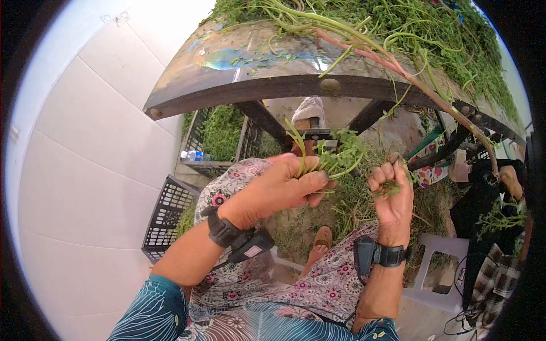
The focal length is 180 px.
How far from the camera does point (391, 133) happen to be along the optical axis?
0.910 m

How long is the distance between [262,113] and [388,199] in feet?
1.149

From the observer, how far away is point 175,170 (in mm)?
1172

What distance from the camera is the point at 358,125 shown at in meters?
0.432

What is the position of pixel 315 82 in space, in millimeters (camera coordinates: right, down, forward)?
(60, -133, 216)

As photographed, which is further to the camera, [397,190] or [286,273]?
[286,273]

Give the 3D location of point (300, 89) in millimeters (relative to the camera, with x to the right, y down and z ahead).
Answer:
(42, -129, 235)

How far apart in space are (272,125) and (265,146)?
0.550 metres

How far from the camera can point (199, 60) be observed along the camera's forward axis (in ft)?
0.928

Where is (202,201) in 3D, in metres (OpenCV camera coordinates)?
(-0.110, 0.041, 0.259)

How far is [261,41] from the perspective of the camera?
0.257 m

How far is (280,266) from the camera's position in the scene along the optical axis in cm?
81.5

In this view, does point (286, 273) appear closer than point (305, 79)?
No

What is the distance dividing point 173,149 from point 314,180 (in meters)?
1.252

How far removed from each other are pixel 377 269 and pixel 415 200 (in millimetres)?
816

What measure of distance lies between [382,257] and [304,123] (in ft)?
1.564

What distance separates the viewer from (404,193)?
0.671 ft

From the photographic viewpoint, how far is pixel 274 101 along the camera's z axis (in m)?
1.127

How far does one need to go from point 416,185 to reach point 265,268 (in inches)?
38.08

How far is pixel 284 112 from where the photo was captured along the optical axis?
1.121 m
